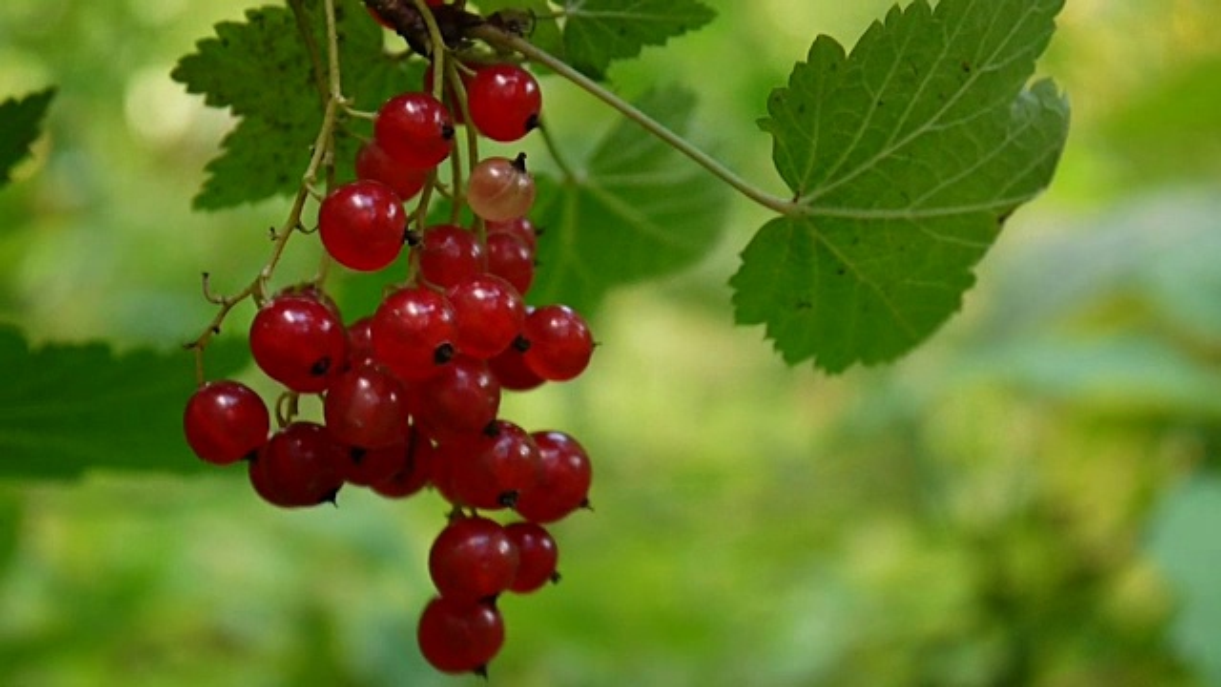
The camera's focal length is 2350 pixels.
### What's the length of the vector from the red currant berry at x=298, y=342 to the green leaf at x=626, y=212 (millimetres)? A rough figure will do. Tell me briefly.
approx 88 mm

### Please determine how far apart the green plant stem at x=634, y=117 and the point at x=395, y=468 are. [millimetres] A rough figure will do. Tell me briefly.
42 mm or so.

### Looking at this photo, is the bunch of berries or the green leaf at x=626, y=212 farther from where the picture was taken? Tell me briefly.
That's the green leaf.

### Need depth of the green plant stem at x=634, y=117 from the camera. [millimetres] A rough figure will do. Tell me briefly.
Around 229 mm.

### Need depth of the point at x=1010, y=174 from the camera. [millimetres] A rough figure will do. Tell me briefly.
Estimated at 251 mm.

